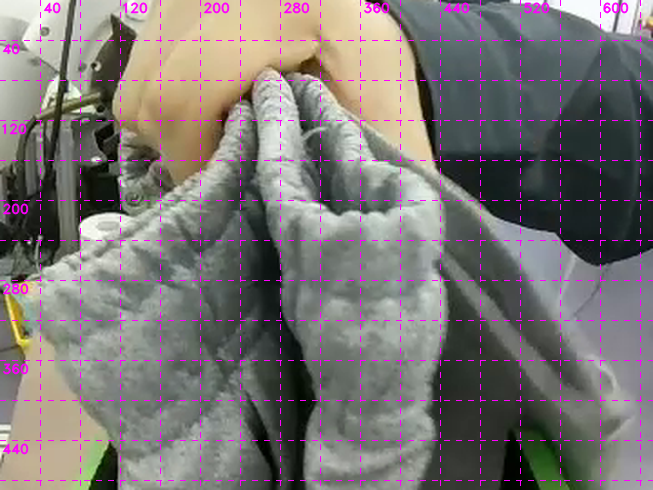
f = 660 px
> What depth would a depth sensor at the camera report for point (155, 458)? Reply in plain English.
Maybe 0.093 m.
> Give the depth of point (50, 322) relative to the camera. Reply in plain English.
Looks like 0.088 m.
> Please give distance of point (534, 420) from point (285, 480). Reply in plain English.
They're about 0.048 m apart.
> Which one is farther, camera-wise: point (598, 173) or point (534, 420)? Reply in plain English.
Point (598, 173) lies farther out.
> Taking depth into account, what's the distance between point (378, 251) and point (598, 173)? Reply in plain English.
Estimated: 0.250 m.
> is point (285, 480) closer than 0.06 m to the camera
No
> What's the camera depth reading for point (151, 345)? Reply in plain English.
It's roughly 0.092 m from the lens.
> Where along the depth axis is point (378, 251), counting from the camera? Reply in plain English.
0.084 m or so.
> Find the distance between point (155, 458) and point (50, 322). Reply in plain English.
Straight line: 0.026 m.
